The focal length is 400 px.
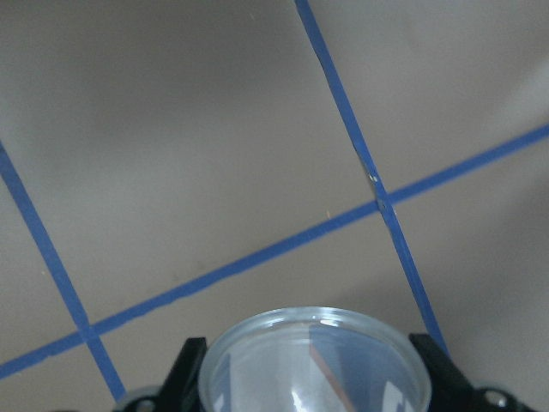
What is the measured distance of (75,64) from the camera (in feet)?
0.895

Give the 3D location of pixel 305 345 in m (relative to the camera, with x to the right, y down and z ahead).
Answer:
(0.012, 0.057, 0.163)

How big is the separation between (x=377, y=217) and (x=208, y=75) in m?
0.166

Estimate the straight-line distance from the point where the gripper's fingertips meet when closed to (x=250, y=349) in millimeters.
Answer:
22

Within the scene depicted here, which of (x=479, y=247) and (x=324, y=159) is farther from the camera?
(x=479, y=247)

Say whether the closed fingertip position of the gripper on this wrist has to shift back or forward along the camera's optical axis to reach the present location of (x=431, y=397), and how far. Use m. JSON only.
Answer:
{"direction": "back", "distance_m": 0.032}

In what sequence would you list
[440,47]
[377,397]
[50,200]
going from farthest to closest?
1. [440,47]
2. [50,200]
3. [377,397]

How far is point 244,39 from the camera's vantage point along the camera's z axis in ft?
0.949

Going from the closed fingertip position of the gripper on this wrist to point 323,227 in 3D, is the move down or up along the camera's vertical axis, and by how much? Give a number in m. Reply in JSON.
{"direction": "up", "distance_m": 0.043}

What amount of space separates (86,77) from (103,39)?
2.9 centimetres

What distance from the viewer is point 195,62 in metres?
0.285

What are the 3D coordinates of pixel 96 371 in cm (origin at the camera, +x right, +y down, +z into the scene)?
(-12.8, 11.7, 28.4)

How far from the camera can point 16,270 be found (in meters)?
0.273

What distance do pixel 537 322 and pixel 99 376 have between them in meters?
0.353

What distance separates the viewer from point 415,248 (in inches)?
12.47

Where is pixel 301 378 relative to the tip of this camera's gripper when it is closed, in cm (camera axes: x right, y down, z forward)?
(-0.2, 1.2, 0.2)

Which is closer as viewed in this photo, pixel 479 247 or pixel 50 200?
pixel 50 200

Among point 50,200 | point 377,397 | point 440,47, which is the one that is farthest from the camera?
point 440,47

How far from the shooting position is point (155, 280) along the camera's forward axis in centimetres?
28.7

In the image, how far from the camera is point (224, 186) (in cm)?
29.2

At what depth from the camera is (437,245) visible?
320mm

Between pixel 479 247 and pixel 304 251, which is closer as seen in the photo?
pixel 304 251

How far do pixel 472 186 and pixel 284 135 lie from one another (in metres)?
0.159

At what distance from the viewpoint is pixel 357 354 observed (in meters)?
0.161

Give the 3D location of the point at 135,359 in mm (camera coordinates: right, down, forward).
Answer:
(-101, 110, 288)

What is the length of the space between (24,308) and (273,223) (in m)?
0.183

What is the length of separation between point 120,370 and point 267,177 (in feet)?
0.575
